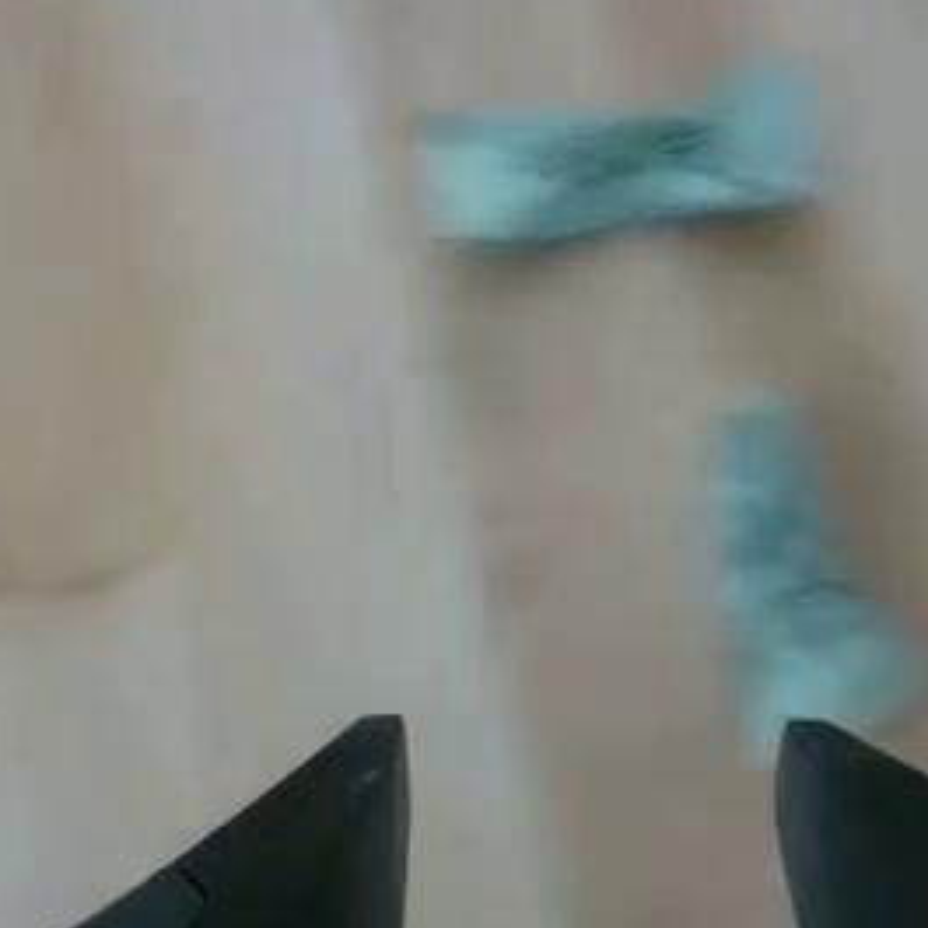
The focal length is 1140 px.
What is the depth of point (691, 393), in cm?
17.6
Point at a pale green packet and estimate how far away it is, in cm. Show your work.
Location: (541, 176)
Opposite edges: (427, 192), (815, 129)
Size in the image = sqrt((815 - 427)^2 + (192 - 129)^2) = 393 px
True size ≈ 6.4 cm
Distance from the camera = focal length * true size / size in the image = 1140 * 6.4 / 393 = 18.6 cm
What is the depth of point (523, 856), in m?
0.16
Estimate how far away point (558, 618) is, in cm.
17.1
